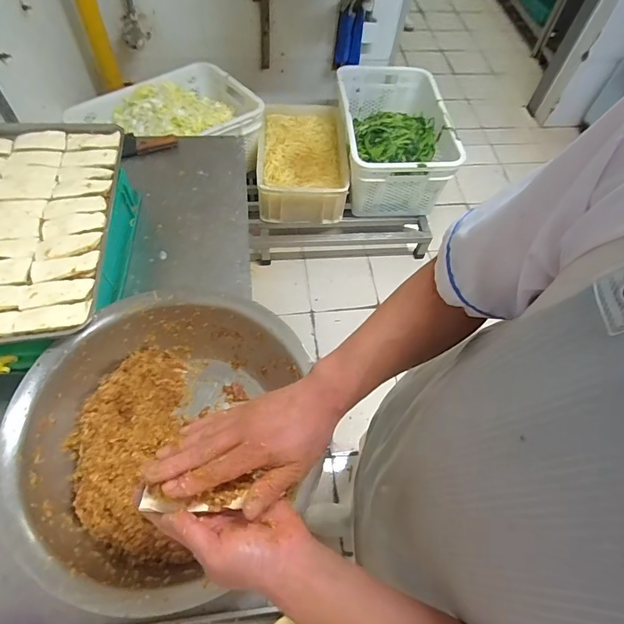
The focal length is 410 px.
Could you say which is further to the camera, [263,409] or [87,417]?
[87,417]

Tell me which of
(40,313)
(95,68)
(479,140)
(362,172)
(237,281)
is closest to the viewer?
(40,313)

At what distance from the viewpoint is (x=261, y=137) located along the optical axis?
1.763 meters

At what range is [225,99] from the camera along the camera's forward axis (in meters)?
1.813

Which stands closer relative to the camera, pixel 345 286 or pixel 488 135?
pixel 345 286

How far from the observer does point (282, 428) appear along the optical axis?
413 mm

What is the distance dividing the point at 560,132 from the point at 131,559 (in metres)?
2.754

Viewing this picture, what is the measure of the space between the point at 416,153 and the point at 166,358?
1468 millimetres

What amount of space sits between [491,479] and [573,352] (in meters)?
0.115

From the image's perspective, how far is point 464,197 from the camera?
2.109 metres

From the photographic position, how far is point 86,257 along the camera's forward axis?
2.432 ft

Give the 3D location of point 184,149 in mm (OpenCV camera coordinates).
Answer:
(-348, -443, 1108)

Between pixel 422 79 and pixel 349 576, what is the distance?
6.923ft

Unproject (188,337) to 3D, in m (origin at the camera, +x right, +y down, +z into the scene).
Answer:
(-0.238, 0.050, 0.790)

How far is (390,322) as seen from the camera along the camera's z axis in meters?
0.442

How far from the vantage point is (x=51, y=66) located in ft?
4.816

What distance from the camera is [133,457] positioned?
2.134 ft

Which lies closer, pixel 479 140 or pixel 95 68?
pixel 95 68

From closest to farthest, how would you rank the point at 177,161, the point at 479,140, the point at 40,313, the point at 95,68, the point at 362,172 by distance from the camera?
the point at 40,313
the point at 177,161
the point at 362,172
the point at 95,68
the point at 479,140

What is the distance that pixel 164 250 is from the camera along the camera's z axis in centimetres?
95.9

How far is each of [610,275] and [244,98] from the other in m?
1.778

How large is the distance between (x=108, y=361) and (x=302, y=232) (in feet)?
3.893

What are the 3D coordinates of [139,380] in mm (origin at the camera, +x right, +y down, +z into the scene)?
(-310, 122, 733)
